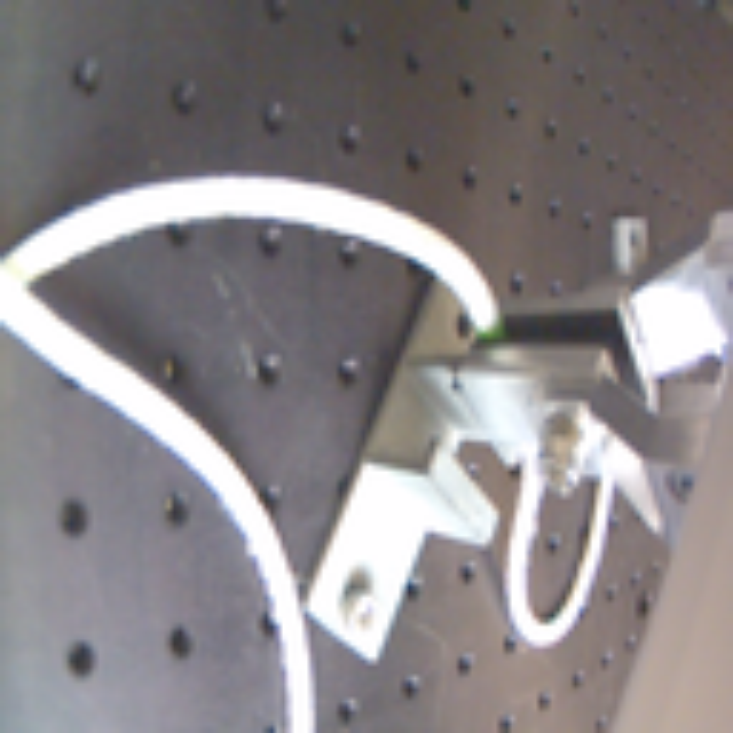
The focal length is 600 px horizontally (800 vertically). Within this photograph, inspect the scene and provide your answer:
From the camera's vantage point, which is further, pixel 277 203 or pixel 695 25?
pixel 695 25

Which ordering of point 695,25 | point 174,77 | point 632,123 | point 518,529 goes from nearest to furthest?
point 174,77, point 518,529, point 632,123, point 695,25

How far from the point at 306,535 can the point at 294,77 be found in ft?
0.298

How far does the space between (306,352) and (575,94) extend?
0.157m

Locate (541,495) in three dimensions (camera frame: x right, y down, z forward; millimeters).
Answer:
(67, 36, 215)

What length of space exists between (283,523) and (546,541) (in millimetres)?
116

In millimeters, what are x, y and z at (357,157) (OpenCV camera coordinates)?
(-1, -44, 165)

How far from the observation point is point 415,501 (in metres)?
0.163

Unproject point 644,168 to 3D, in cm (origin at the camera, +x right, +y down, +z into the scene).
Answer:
(14.2, -7.4, 27.3)

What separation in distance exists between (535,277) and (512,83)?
5.5 cm

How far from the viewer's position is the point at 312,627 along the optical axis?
0.154 m

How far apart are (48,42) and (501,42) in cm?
15.5

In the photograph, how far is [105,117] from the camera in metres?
0.122

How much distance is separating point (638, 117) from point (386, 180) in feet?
0.575

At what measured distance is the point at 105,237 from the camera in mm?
114

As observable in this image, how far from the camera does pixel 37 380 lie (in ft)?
0.371

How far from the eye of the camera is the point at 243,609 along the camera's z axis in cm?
14.2

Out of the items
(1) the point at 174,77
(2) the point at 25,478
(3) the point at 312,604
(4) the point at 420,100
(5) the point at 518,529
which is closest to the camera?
(2) the point at 25,478

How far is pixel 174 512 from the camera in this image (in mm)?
133

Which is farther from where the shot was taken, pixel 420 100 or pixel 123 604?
pixel 420 100

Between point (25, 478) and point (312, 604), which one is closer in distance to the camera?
point (25, 478)

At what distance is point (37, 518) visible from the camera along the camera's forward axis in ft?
0.369

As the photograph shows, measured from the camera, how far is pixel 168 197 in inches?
4.63
